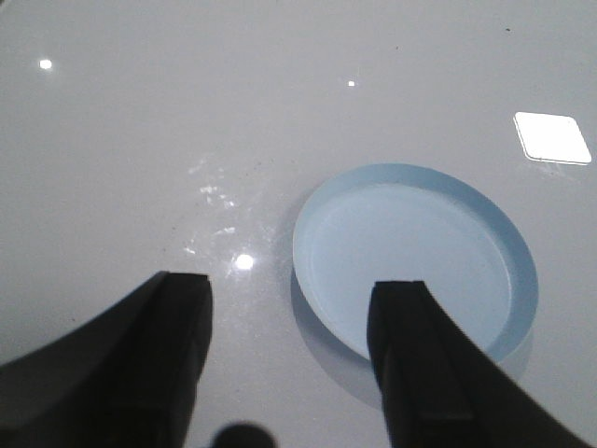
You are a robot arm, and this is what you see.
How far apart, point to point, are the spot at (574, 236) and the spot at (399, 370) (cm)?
roughly 37.7 cm
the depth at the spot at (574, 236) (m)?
roughly 0.393 m
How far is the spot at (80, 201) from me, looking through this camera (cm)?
roughly 37.2 cm
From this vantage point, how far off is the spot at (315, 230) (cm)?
roughly 37.4 cm
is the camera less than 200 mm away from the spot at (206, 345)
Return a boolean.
true
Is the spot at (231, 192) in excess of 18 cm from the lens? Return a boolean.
true
